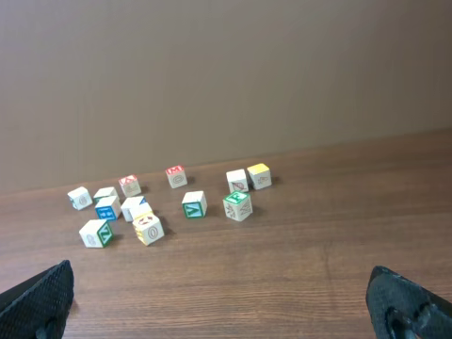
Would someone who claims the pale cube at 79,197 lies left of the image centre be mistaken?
no
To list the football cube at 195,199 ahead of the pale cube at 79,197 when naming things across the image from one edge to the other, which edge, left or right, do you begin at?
right
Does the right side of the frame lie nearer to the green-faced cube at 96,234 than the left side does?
no
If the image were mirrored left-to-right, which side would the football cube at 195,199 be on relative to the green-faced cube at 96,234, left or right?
left
